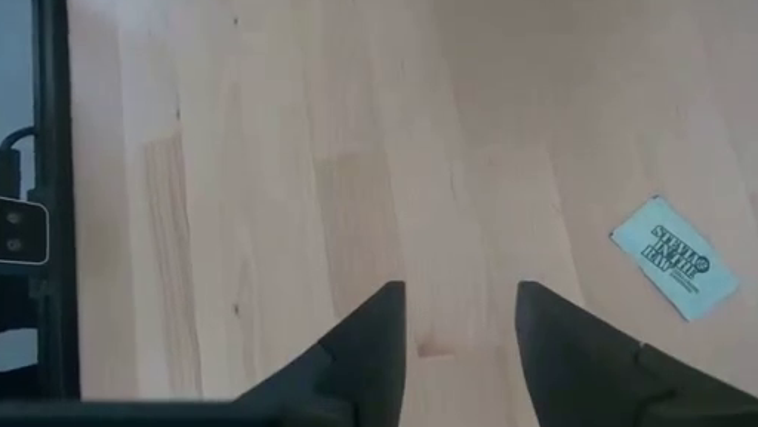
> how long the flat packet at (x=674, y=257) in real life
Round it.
~6 cm.
